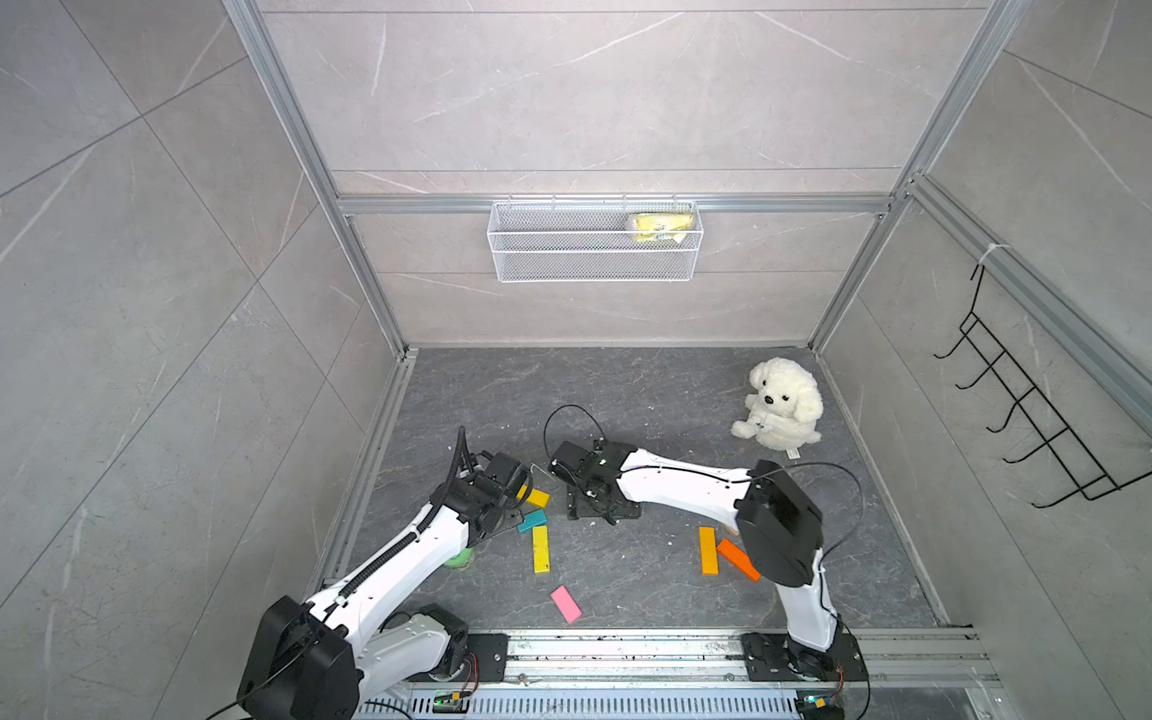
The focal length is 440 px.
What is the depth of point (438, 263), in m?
1.07
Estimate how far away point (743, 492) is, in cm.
51.5
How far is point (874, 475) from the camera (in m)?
1.03
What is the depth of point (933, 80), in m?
0.78
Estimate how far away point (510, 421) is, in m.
1.07
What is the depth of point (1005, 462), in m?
0.69
